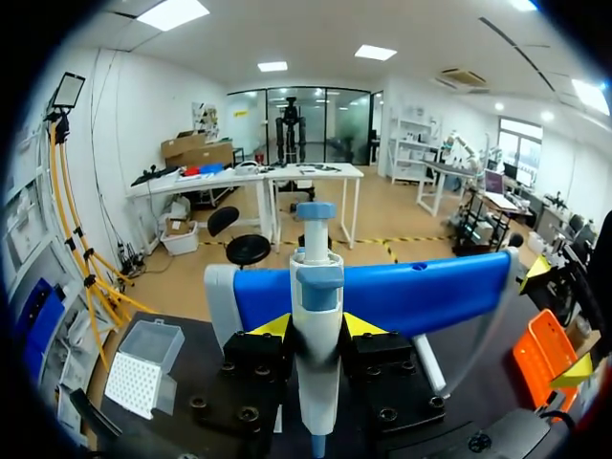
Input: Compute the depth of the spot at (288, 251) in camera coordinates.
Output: 196 centimeters
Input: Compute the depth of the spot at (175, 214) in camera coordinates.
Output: 208 centimeters
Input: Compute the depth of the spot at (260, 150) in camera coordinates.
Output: 509 centimeters
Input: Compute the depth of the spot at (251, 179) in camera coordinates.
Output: 149 centimeters
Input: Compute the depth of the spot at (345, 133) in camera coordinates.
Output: 504 centimeters
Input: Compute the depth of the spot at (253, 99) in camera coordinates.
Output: 435 centimeters
